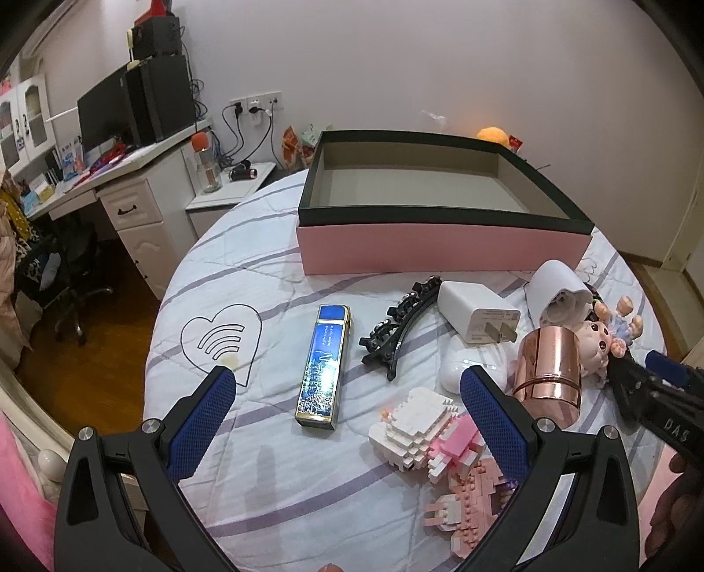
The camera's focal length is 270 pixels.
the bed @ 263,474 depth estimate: 11.3 cm
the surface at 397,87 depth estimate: 89.1 cm
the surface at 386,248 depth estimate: 20.3 cm
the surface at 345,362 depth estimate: 16.1 cm
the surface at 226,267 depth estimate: 22.6 cm
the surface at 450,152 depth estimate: 35.3 cm
